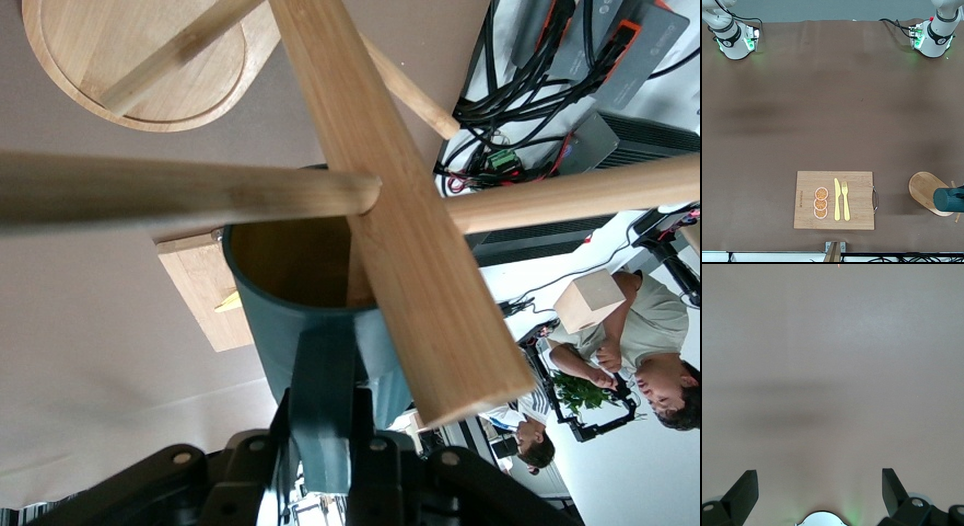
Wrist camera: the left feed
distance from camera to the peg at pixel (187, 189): 60 millimetres.
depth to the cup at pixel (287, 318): 130 millimetres.
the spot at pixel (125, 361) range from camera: 695 millimetres.
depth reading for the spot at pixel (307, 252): 195 millimetres.
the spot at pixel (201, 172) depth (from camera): 63 millimetres.
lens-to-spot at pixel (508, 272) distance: 893 millimetres.
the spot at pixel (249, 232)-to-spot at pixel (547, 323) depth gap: 1285 millimetres.
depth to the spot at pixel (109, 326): 587 millimetres.
